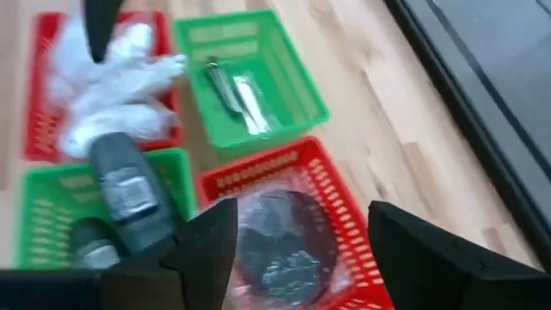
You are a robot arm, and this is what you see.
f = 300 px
The TCP must translate sideways to align with the red basket located at <362, 304>, by 6.2 cm right.
My fingers reach the green basket located at <243, 37> once I move 4.7 cm left, 6.8 cm up and 27.3 cm forward.
Along where the gripper points, the separation between its tips and the red basket located at <362, 304> is 8.7 cm.
To aim directly at the red basket located at <362, 304>, the end effector must shift, in its own camera frame, down.
